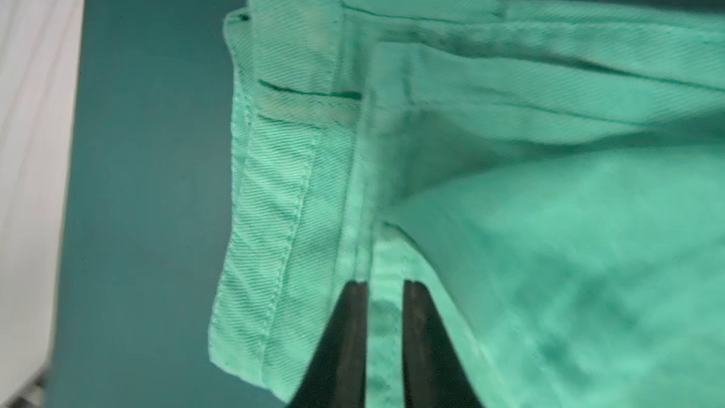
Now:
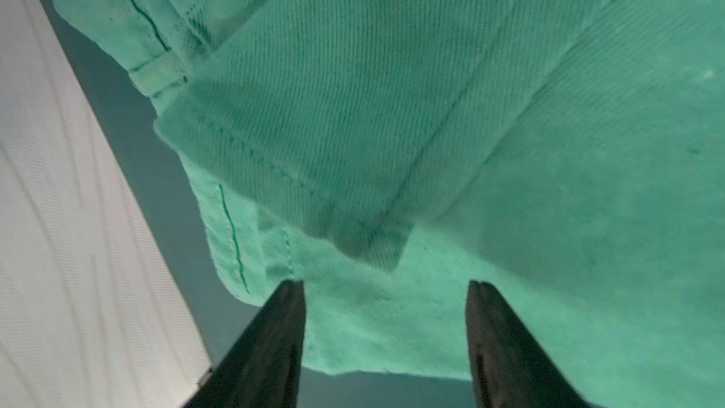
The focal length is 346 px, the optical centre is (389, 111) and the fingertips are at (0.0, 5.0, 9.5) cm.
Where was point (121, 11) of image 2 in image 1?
[323, 40]
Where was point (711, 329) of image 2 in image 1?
out of view
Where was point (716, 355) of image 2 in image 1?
out of view
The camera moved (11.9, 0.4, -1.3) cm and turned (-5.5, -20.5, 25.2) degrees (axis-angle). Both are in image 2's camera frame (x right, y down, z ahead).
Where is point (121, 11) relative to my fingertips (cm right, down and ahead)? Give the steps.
In image 1: (323, 40)
Lens distortion: small
With the camera's turn undone = (323, 40) rotated by (5.5, 20.5, -25.2) degrees = (413, 15)
Disparity in x = 413 − 121 = 292 px
Pixels from centre = 413 − 389 = 24 px
Depth = (focal length × move right − pixels from centre × move ahead) ÷ disparity = (346 × 11.9 − 24 × (-1.3)) ÷ 292 = (4117.4 − (-31.2)) ÷ 292 = 4148.6 ÷ 292 = 14.2 cm
Right of the camera ≈ -11.0 cm
Down from the camera ≈ -3.8 cm
Offset = (right, down, depth) − fingertips = (-11.0, -3.8, 14.2) − (0.0, 5.0, 9.5) = (-11.0, -8.8, 4.7) cm
If I closed now, would that point be between the fingertips? no
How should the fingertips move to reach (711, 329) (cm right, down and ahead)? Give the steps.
In image 1: out of view, so can't triangulate
Depth ≈ 9.0 cm
Right of the camera ≈ 8.4 cm
Down from the camera ≈ 5.3 cm
Offset = (right, down, depth) − fingertips = (8.4, 5.3, 9.0) − (0.0, 5.0, 9.5) = (8.4, 0.3, -0.5) cm
If I closed now, would that point be between the fingertips? no
